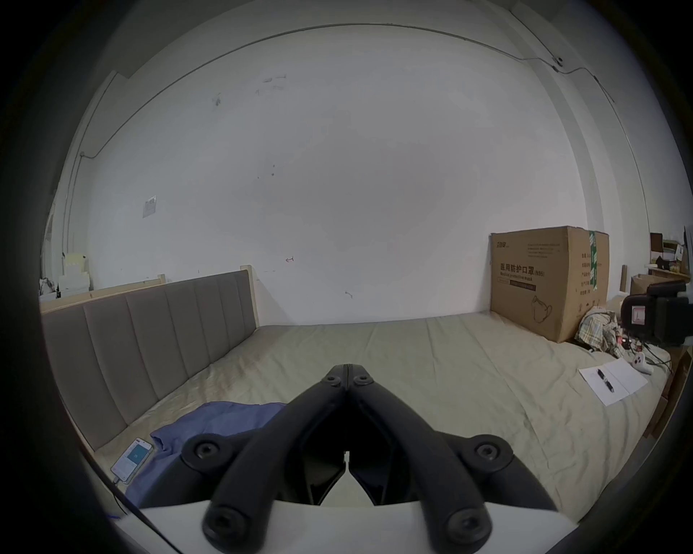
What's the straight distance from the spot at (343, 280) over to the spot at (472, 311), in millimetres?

838

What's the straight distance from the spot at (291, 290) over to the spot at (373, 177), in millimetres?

816

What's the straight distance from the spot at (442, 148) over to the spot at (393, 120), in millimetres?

351

